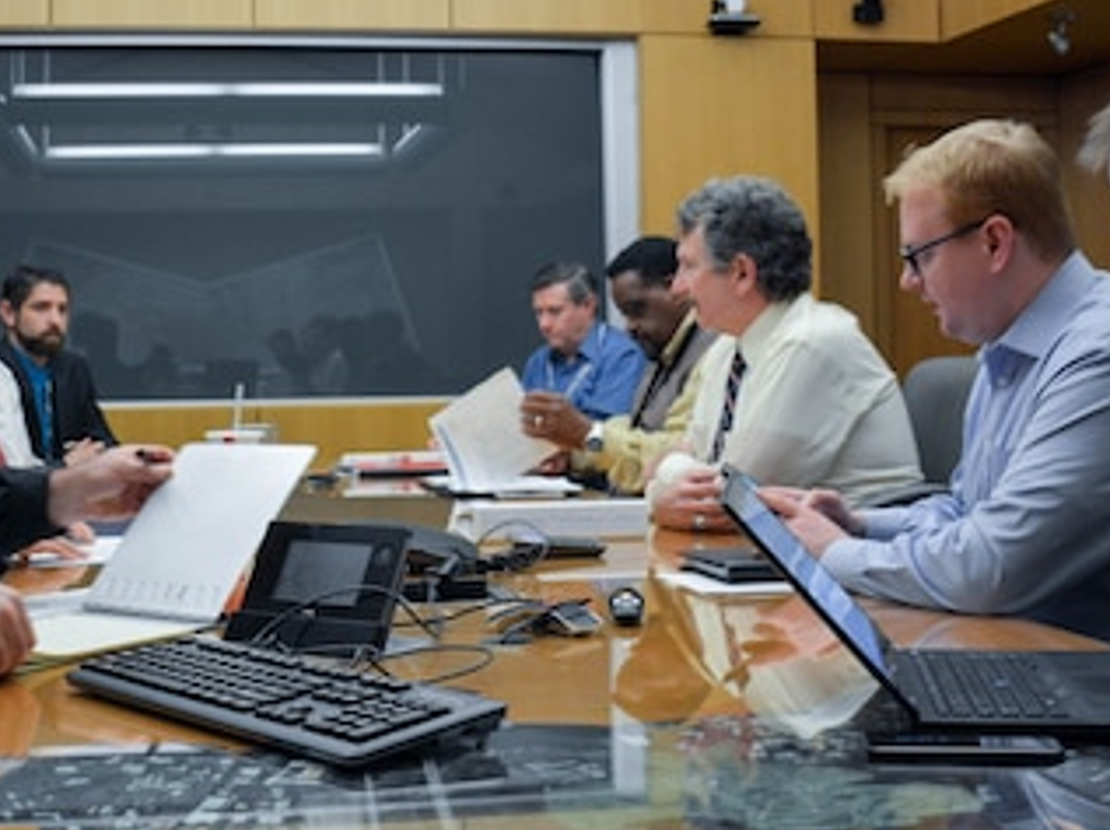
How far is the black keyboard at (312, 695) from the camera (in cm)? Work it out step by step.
Opposite edges: (85, 659), (454, 741)
Real size parallel to the image plane ≈ 34.1 cm
Size in the image = √((454 − 85)² + (741 − 659)²) = 378 px
Focal length ≈ 1470 px
Depth = focal length × real size / size in the image = 1470 × 34.1 / 378 = 132.6 cm
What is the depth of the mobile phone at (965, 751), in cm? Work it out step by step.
Opposite edges: (866, 748), (1066, 751)
Real size parallel to the image plane ≈ 15.8 cm
Size in the image = √((1066 − 866)² + (751 − 748)²) = 200 px
Depth = focal length × real size / size in the image = 1470 × 15.8 / 200 = 116.1 cm
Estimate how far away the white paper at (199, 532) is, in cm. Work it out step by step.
Opposite edges: (85, 609), (314, 448)
Real size parallel to the image plane ≈ 34.7 cm
Size in the image = √((314 − 85)² + (609 − 448)²) = 280 px
Depth = focal length × real size / size in the image = 1470 × 34.7 / 280 = 182.2 cm
